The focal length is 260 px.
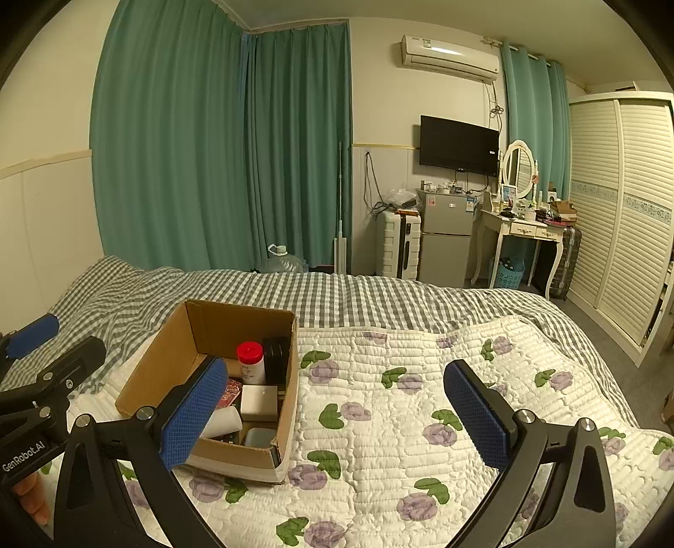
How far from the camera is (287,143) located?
1.970 meters

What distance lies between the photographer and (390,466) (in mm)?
244

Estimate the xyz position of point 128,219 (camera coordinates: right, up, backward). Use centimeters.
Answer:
(-94.1, 28.9, -87.3)

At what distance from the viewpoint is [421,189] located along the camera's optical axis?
190.2cm

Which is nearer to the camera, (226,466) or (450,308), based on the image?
(226,466)

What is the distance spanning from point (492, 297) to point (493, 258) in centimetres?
153.5

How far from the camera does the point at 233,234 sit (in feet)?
6.253

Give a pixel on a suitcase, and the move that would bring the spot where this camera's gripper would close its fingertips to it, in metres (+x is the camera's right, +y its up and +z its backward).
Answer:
(398, 245), offset (0.440, 0.305, -1.663)

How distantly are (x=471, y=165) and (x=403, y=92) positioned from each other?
836 millimetres

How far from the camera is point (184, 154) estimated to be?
3.817ft

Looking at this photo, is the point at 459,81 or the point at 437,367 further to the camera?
the point at 459,81

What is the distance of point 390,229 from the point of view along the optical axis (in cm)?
174.9

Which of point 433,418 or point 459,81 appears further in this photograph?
point 459,81

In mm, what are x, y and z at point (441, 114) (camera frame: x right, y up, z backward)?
(872, 1401, -1702)

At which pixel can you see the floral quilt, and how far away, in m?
(421,380), 0.391 m

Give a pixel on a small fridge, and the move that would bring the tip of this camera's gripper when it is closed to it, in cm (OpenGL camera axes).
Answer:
(447, 236), offset (81.0, 37.7, -163.6)

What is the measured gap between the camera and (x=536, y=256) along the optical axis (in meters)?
1.937

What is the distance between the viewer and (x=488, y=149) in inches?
67.10

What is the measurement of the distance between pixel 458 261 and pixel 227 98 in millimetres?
2191

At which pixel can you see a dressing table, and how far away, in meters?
(527, 228), 1.566 meters

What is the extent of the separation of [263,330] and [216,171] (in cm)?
161.0

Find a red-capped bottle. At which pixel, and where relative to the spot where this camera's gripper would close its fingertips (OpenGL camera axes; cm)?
(251, 363), offset (-11.4, -7.0, -19.3)

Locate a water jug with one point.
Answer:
(282, 261)
